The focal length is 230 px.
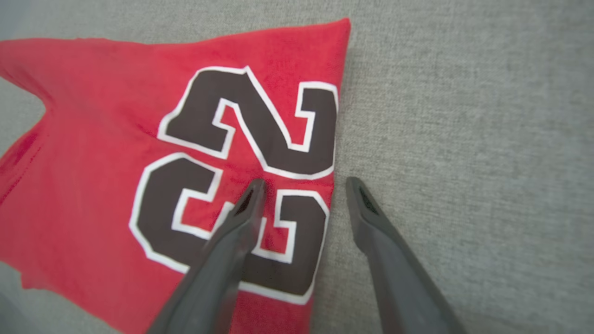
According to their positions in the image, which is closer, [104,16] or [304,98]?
[304,98]

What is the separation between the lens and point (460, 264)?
0.081 m

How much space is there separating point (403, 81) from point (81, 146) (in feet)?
0.636

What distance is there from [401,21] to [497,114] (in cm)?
6.1

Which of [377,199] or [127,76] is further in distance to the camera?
[127,76]

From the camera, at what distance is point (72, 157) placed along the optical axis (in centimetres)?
14.8

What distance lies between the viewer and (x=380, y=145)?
97 millimetres

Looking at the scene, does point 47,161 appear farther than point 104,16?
No

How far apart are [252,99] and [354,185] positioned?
0.061 metres

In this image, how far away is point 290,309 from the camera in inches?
3.48

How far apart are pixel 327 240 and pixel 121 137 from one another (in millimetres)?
129

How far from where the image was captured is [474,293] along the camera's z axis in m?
0.078

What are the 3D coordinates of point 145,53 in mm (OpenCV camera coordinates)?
(-95, -71, 142)

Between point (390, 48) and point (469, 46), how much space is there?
0.033 m

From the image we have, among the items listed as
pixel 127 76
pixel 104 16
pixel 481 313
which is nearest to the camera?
pixel 481 313

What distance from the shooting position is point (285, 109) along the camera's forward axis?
10.3cm

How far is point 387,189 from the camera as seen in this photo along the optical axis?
0.093 meters

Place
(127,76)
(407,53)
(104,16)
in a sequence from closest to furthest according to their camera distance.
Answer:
(407,53) → (127,76) → (104,16)

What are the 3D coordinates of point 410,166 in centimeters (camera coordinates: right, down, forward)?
(4.7, 0.1, 9.2)

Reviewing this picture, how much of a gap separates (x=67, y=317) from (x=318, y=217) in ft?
0.603

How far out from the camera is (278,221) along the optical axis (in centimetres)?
9.7

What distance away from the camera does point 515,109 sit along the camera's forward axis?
8.6 centimetres

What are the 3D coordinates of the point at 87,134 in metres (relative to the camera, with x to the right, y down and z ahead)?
(-0.136, -0.020, 0.145)
